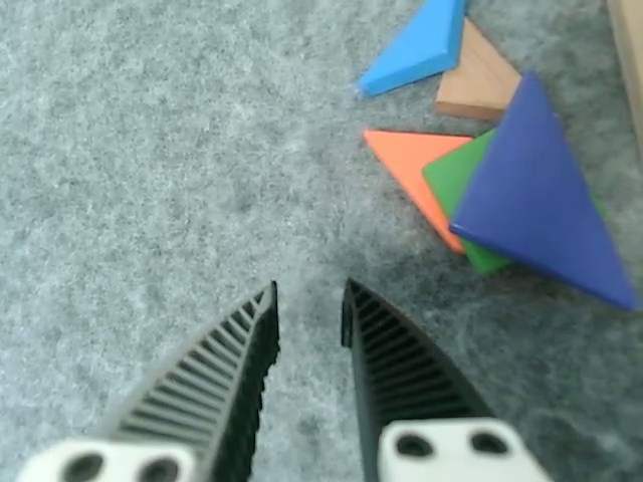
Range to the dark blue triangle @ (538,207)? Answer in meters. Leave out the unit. 0.114
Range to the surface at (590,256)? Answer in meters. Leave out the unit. 0.110
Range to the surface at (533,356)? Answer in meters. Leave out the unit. 0.133
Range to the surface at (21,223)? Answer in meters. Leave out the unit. 0.201
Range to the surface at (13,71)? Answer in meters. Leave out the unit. 0.214
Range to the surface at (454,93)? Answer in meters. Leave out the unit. 0.140
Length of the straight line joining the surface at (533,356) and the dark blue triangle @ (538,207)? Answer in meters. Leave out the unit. 0.047
